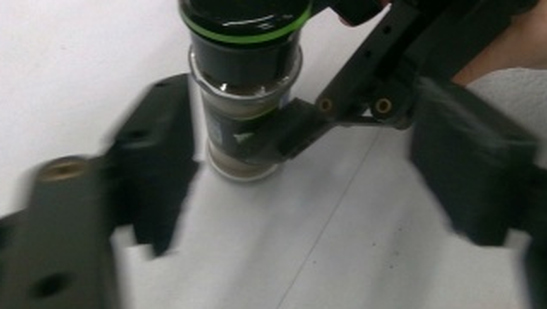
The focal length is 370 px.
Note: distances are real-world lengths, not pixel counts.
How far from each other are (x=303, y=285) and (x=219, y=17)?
125 millimetres

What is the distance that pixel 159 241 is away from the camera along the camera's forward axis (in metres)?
0.088

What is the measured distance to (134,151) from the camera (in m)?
0.077

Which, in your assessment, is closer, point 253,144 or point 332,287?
point 253,144

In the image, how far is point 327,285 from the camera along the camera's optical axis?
0.175m

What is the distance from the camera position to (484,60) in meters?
0.138

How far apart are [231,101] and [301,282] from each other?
9.4 centimetres

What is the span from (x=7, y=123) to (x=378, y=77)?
200mm

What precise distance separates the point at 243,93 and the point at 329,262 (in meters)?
0.096

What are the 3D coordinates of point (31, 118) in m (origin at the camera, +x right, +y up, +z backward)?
(-0.135, 0.020, -0.209)

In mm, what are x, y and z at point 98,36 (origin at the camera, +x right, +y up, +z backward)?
(-114, 77, -240)

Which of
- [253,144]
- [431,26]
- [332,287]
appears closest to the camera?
[431,26]

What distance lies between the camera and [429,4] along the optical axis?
116mm

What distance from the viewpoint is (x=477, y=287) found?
17.8 cm

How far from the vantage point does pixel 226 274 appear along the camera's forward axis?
17.5 centimetres

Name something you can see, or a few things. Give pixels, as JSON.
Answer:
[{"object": "small glass spice jar", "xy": [247, 60]}]

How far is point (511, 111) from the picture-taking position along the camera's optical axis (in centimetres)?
22.9

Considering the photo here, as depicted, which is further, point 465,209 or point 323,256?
point 323,256
